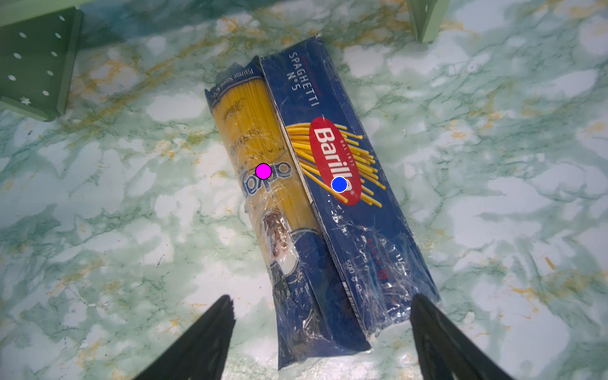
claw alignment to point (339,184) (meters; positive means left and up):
(-0.017, 0.008)
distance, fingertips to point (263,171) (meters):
0.134
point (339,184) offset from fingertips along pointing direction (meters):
0.097
